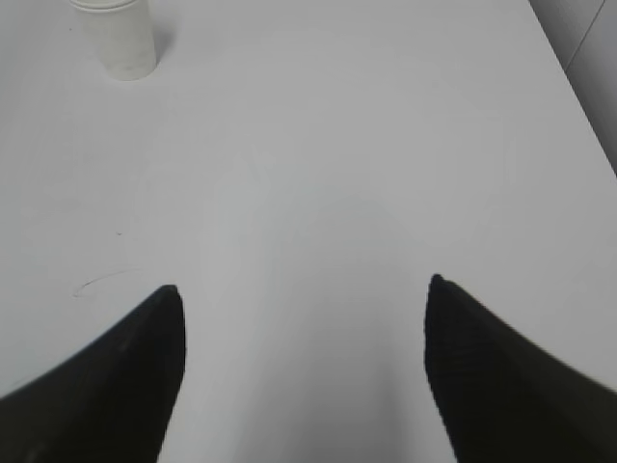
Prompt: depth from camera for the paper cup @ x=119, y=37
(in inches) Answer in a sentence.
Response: The photo places the paper cup @ x=119, y=37 at a depth of 17.6 inches.

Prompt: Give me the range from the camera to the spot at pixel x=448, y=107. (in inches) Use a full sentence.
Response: The distance between the camera and the spot at pixel x=448, y=107 comes out to 18.5 inches.

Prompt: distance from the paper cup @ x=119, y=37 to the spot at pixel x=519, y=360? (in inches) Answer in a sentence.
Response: The real-world distance between the paper cup @ x=119, y=37 and the spot at pixel x=519, y=360 is approximately 18.3 inches.

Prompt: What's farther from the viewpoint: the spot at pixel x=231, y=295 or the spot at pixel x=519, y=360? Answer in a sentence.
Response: Comparing how far the spot at pixel x=231, y=295 and the spot at pixel x=519, y=360 are from the camera, the farther is the spot at pixel x=231, y=295.

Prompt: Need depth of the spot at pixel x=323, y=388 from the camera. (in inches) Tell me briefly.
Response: The depth of the spot at pixel x=323, y=388 is 12.4 inches.

